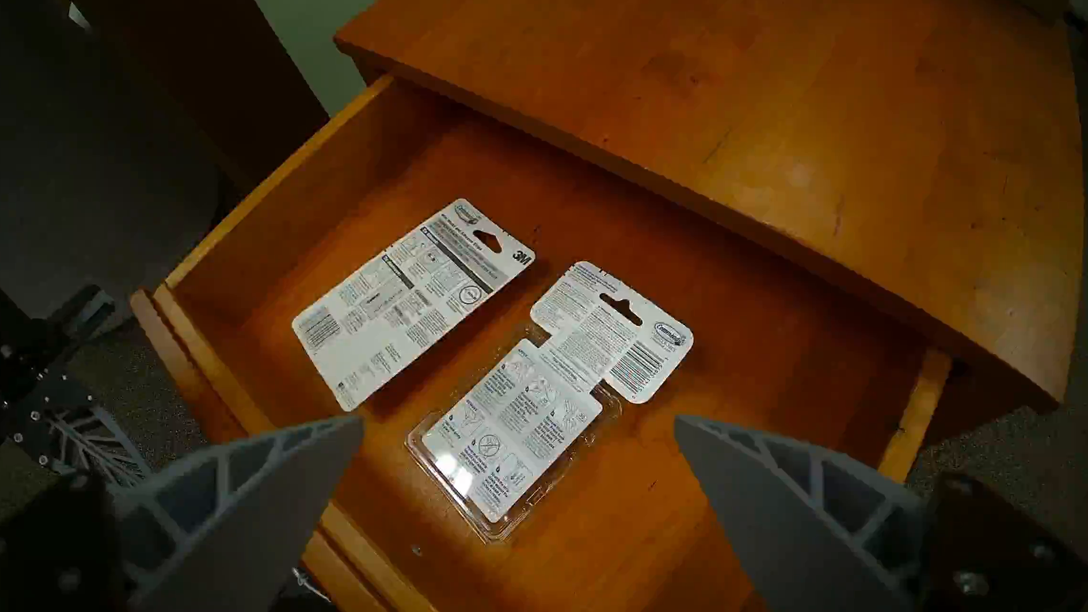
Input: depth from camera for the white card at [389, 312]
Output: It's 33.5 cm away.
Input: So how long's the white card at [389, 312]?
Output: I make the white card at [389, 312] about 17.1 cm.
